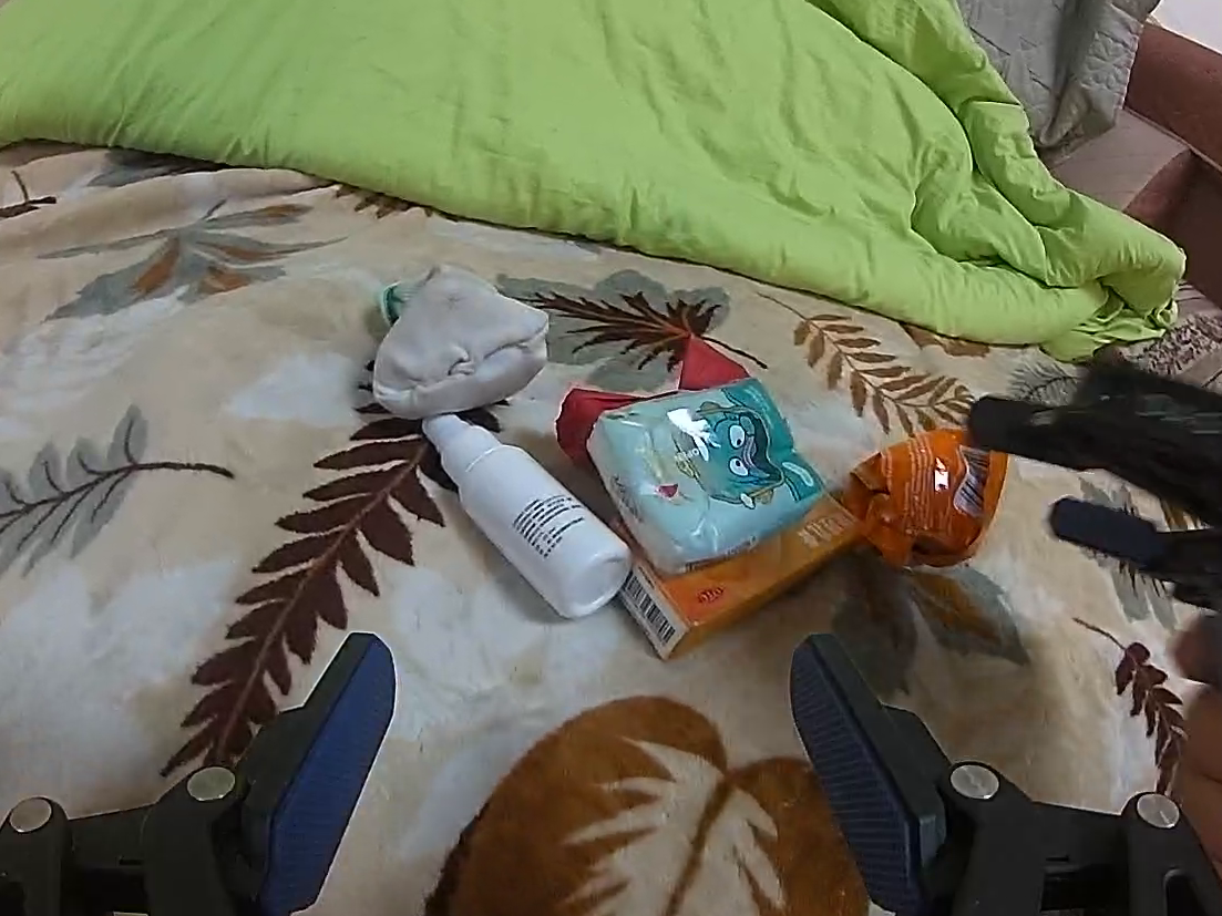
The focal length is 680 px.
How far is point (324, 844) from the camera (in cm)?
7.4
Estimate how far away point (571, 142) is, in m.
0.42
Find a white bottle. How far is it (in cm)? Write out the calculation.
Position in the image: (525, 533)
Opposite edges: (488, 541), (552, 476)
Apparent size = sqrt((552 - 488)**2 + (541 - 476)**2) = 91 px
Actual size ~ 2.8 cm
Depth = focal length * actual size / apparent size = 680 * 2.8 / 91 = 20.9 cm
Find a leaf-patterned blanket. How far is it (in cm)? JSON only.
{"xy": [44, 611], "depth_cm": 14.5}
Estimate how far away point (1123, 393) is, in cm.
13.0
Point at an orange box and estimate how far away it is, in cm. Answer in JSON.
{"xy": [732, 584], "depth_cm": 21.2}
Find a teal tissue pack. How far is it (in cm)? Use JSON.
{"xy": [704, 466], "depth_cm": 21.1}
